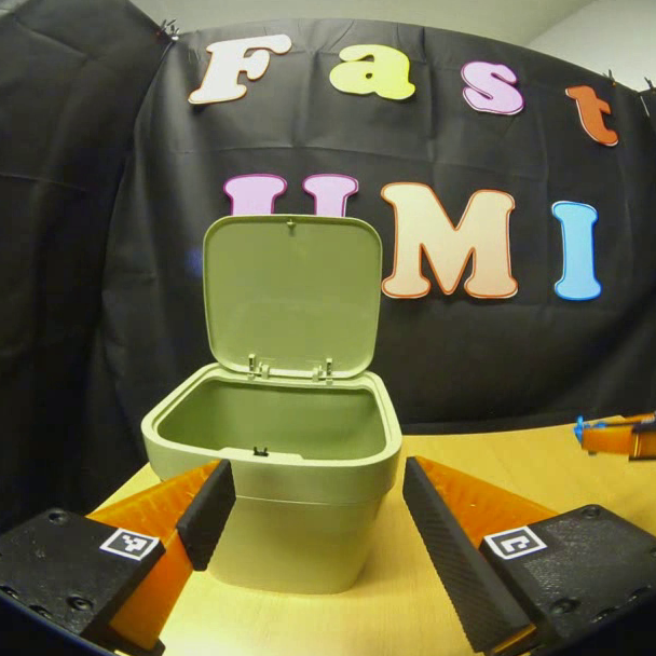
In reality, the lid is 18.1 cm wide.
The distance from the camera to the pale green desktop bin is 37.0 cm.
